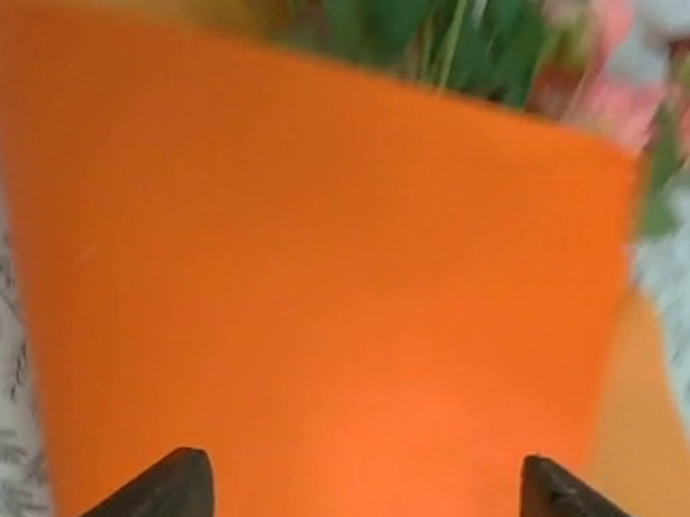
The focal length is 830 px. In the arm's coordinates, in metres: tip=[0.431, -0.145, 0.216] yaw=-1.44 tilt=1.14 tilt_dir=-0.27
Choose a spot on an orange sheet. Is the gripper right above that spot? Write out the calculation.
Orange sheet: pixel (338, 279)
Where the gripper would land: (46, 465)
Gap right in the image ≈ 0.064 m
Gap up in the image ≈ 0.059 m
Image right, in the arm's axes = (cos(yaw), sin(yaw)) = (cos(-1.44), sin(-1.44)) = (0.130, -0.991)
Image up, in the arm's axes = (-sin(yaw), cos(yaw)) = (0.991, 0.130)
Move = gap right · image right + gap up · image up = 0.064 · (0.130, -0.991) + 0.059 · (0.991, 0.130) = (0.067, -0.056) m
New position = tip + move = (0.431, -0.145) + (0.067, -0.056) = (0.498, -0.201) m
Length of the move = √(0.067² + (-0.056)²) = 0.087 m
Lined up (within 0.02 m)? 0.087 ≥ 0.02, so no
